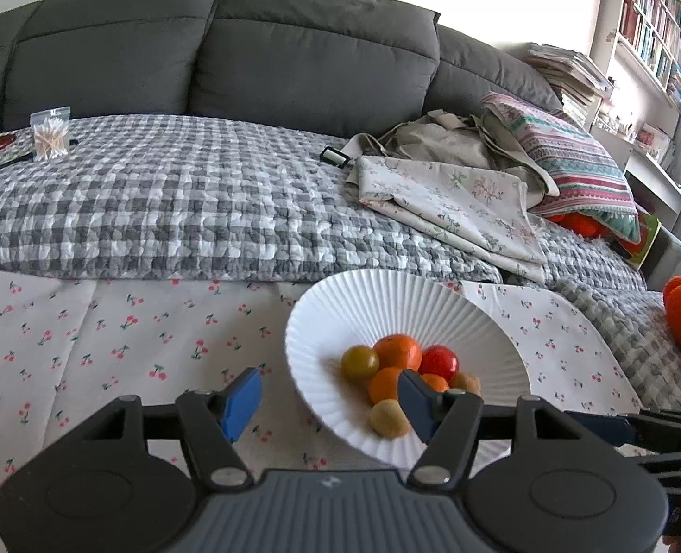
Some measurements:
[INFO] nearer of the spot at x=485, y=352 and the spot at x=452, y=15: The spot at x=485, y=352
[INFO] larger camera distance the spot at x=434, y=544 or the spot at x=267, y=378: The spot at x=267, y=378
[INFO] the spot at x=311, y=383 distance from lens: 22.4cm
